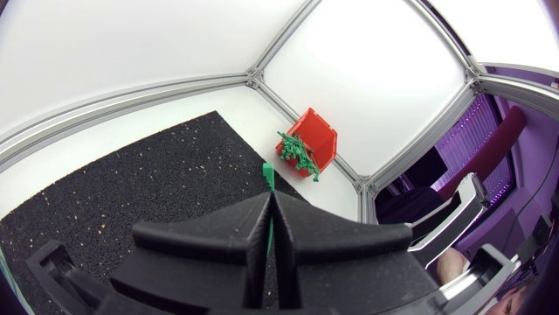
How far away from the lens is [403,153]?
70.0cm

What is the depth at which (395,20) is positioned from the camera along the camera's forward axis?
0.557m

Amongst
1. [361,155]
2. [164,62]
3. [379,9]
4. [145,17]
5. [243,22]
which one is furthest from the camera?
[361,155]

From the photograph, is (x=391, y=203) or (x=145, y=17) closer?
(x=145, y=17)

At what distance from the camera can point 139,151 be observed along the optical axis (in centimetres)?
29.6

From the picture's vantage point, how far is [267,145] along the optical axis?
0.600m

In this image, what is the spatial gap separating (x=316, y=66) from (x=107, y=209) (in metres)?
0.801

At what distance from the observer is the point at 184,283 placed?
29mm

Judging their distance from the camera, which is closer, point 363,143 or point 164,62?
point 164,62

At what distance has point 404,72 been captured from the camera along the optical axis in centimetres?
62.0

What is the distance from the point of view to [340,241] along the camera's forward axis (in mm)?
38

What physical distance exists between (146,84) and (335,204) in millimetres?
655

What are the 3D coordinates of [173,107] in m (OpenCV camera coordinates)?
(-0.245, -0.089, 0.448)

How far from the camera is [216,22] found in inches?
16.68

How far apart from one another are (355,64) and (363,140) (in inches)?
12.56

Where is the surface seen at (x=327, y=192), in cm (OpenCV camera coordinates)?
(19.2, 16.7, 64.0)

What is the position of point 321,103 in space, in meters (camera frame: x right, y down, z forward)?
(0.210, -0.162, 0.797)

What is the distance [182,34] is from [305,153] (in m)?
0.437

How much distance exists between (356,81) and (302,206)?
2.508 feet

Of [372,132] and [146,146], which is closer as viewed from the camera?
[146,146]

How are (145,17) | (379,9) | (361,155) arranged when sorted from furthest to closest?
(361,155)
(379,9)
(145,17)

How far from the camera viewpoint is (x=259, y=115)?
0.699 m

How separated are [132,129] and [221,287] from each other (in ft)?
1.323
